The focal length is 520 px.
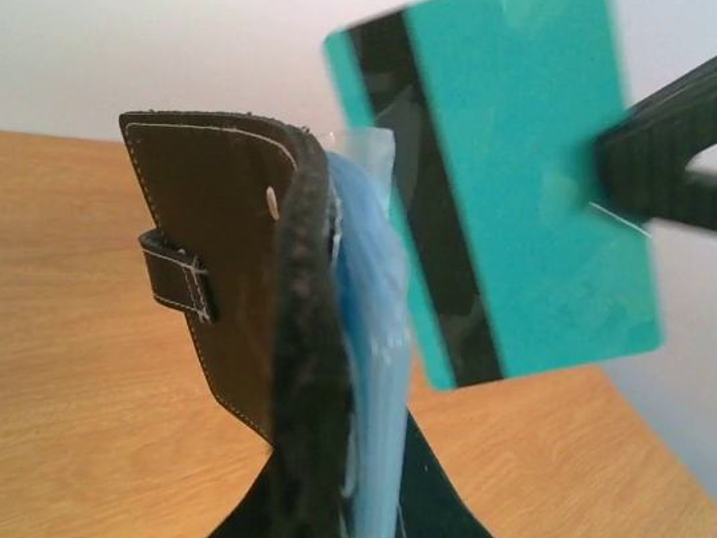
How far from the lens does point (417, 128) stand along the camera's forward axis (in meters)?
0.11

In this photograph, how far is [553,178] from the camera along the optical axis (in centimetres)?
10.5

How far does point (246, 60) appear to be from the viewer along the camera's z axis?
58.7 centimetres

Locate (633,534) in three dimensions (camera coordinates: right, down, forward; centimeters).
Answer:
(27.7, 26.8, 54.0)

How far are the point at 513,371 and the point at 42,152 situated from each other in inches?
20.91

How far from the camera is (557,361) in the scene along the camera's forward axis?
0.394ft

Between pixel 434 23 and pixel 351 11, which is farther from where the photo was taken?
pixel 351 11

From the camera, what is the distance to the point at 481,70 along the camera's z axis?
100 mm

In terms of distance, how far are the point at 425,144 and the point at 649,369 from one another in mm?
762

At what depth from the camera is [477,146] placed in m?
0.11

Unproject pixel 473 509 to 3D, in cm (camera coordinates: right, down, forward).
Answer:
(9.9, 20.8, 46.1)

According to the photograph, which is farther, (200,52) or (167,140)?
(200,52)

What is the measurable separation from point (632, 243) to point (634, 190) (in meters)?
0.01

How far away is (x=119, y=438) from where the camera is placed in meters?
0.35

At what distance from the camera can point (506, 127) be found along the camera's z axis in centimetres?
10.3

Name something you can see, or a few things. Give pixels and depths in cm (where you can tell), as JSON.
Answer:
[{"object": "open black card holder", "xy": [242, 318]}, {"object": "teal-green credit card", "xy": [514, 183], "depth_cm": 10.7}]

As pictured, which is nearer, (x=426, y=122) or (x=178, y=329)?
(x=426, y=122)

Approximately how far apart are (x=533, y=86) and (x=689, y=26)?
0.76 metres
